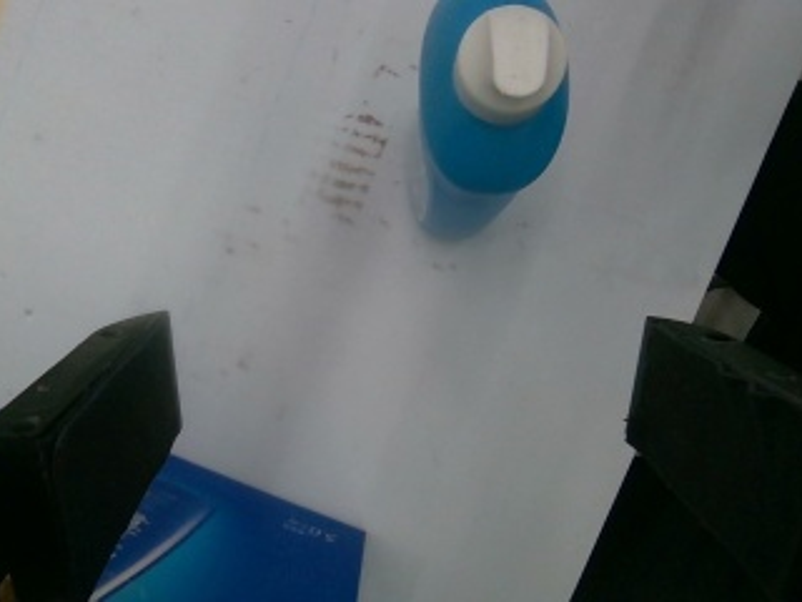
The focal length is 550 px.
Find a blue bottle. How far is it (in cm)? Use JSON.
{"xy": [494, 56], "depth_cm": 15.6}
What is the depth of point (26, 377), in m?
0.379
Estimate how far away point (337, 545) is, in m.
0.328
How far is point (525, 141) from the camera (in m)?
0.180
